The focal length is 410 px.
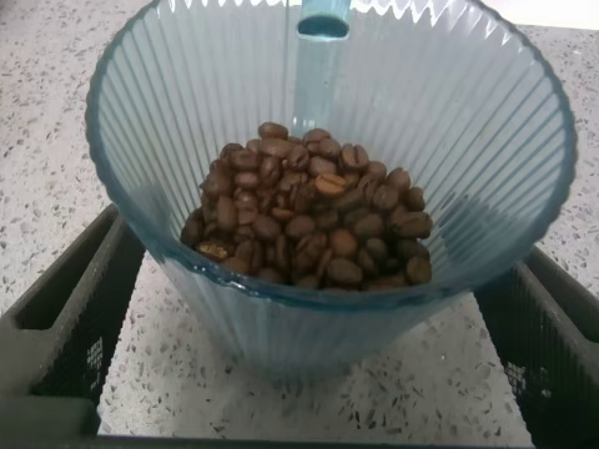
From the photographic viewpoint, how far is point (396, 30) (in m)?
0.124

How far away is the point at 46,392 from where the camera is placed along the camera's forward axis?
2.52 inches

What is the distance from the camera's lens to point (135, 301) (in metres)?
0.160

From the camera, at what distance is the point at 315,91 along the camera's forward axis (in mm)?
142

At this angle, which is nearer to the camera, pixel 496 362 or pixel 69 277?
pixel 69 277

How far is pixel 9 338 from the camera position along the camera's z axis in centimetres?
6.8

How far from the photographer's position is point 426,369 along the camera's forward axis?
6.18 inches

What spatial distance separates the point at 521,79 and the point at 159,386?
14.8 centimetres

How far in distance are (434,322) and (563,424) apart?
8.8cm

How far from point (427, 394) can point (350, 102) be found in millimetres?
109

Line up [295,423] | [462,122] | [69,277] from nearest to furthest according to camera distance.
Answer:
[69,277] → [462,122] → [295,423]

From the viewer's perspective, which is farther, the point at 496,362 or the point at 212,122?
the point at 496,362

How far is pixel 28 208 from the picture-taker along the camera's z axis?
0.177m

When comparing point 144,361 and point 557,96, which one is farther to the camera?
point 144,361

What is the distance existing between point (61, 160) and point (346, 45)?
15.0 cm

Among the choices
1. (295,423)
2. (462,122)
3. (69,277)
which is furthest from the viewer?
(295,423)

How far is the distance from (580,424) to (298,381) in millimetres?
93

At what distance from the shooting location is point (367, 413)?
14.7 cm

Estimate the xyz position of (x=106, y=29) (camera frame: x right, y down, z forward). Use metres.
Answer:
(-0.123, -0.125, 0.249)

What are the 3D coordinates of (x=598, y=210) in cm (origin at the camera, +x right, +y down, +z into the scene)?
(14.2, -0.7, 20.4)

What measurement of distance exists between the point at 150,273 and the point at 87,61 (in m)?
0.150

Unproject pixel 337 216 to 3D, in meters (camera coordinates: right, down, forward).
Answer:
(0.011, -0.002, 0.120)

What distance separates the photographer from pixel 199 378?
147 mm
